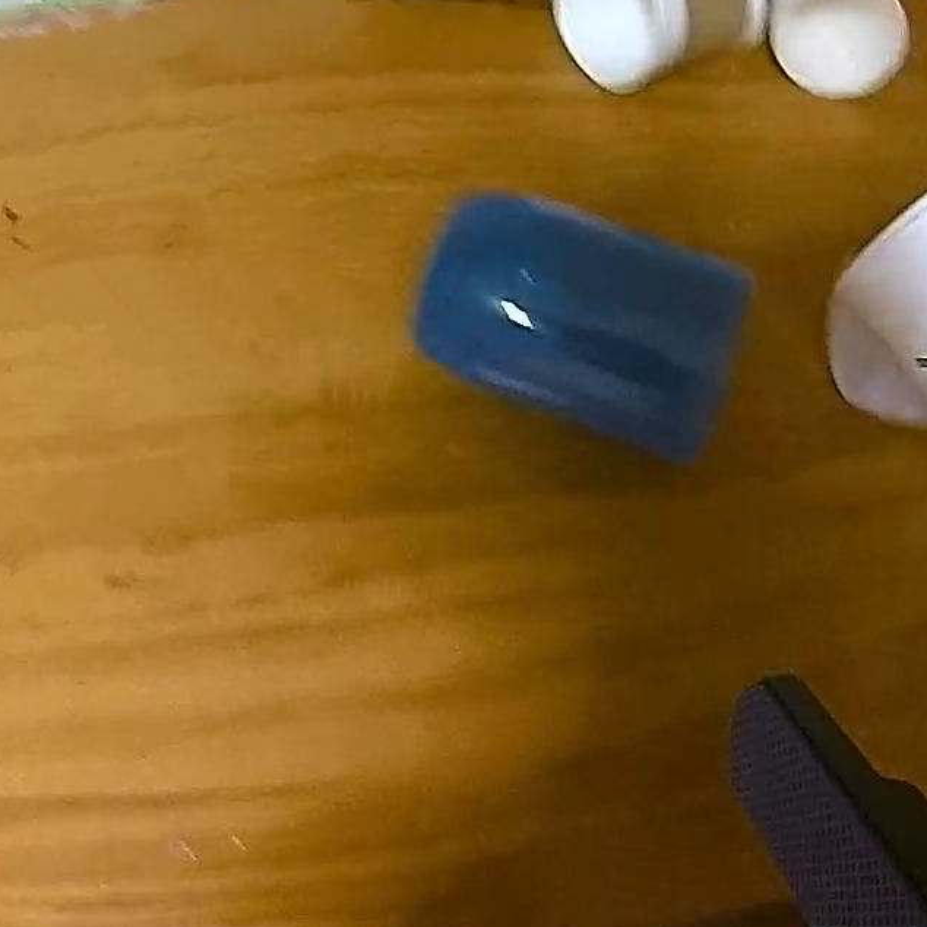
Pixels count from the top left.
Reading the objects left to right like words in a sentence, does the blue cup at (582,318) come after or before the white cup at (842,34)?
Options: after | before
before
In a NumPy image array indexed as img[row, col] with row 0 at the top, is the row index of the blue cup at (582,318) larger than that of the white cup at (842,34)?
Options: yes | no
yes
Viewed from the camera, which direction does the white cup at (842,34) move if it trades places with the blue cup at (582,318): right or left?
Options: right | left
left
